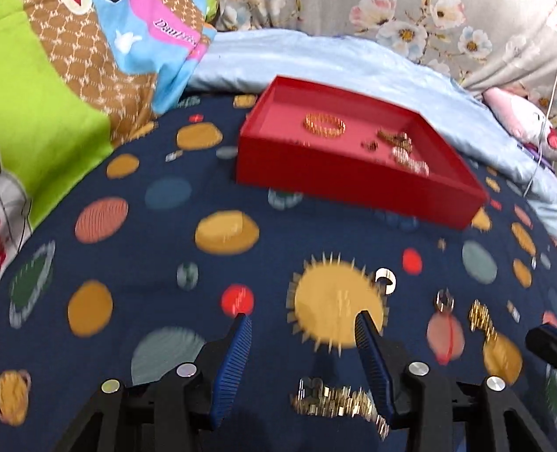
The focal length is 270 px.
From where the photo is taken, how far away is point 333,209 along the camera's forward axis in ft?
0.745

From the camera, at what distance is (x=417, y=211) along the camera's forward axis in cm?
22.9

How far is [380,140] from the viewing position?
1.185 ft

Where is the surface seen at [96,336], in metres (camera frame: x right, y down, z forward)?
(-0.107, 0.060, 0.121)

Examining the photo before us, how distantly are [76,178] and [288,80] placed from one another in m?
0.319

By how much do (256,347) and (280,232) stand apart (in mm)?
90

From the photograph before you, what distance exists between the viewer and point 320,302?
6.42 inches

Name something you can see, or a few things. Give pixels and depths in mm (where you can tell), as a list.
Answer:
- pale bead strand (409, 162)
- gold bangle (324, 125)
- gold chain (339, 403)
- red tray (345, 182): 220 mm

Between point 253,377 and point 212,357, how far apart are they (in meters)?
0.054

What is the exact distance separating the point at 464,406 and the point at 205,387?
7.9cm

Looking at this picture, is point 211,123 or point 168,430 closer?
point 168,430

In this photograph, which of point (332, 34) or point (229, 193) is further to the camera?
point (332, 34)

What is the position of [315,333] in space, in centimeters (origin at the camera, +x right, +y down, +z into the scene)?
(2.1, 6.2, 14.7)

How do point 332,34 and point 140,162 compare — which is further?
point 332,34

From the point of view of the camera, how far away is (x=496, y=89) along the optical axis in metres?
0.806

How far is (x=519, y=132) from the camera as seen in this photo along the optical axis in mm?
676

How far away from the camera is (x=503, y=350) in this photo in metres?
0.142

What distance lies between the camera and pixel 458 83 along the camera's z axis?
36.10 inches
